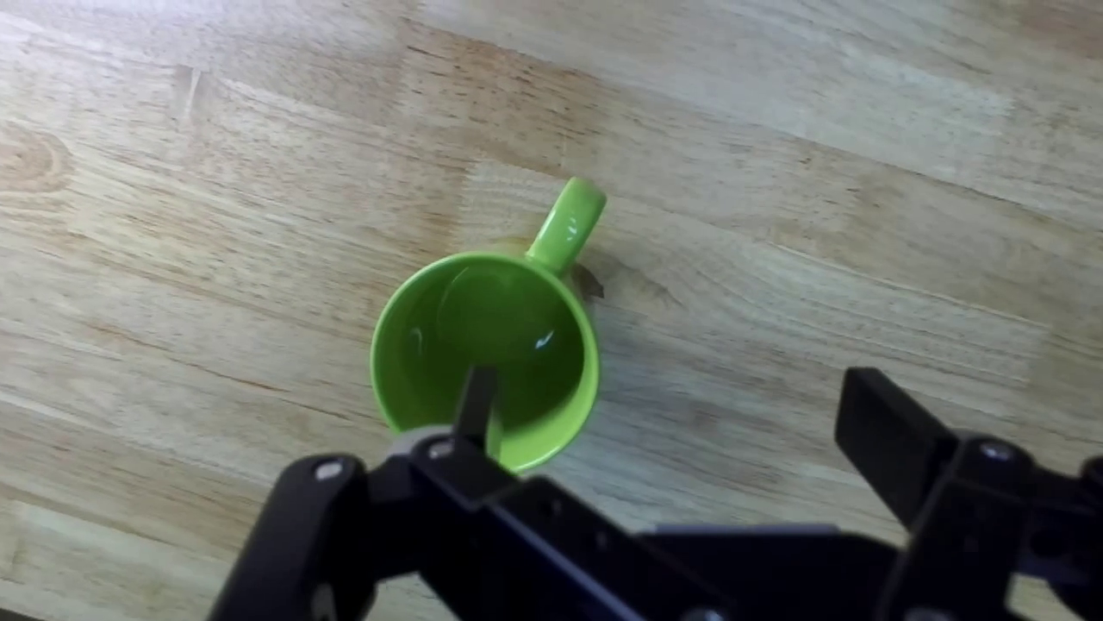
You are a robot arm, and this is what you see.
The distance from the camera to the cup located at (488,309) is 32.5 centimeters.
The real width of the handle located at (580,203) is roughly 1.7 centimeters.
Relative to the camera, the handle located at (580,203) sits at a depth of 24.1 centimeters.
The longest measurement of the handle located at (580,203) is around 3.9 centimeters.
